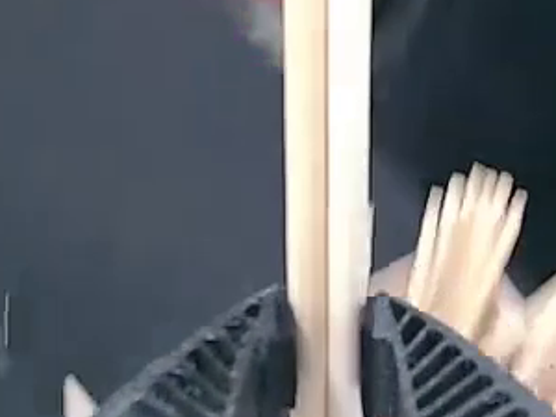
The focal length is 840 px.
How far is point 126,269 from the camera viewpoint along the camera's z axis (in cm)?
43.2

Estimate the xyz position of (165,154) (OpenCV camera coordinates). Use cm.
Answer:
(-6.2, -3.0, 48.3)

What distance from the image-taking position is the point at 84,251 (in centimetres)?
43.5

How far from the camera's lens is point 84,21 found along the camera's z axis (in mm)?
543

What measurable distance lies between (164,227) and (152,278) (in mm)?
33

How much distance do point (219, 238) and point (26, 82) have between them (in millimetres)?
150

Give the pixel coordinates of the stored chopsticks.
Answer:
[473,223]

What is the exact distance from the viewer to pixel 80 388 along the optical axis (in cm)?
38.9

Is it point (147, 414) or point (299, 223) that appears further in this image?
point (299, 223)

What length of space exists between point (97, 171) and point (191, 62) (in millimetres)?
109

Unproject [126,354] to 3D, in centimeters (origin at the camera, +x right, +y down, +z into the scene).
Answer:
(-6.9, 6.7, 40.3)

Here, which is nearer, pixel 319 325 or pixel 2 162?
pixel 319 325

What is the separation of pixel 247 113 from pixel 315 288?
40.0 centimetres

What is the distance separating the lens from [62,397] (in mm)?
385

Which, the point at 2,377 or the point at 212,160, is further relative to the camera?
the point at 212,160

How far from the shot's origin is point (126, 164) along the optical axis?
475 millimetres

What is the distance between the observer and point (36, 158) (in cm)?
46.7

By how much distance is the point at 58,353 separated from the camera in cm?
39.8
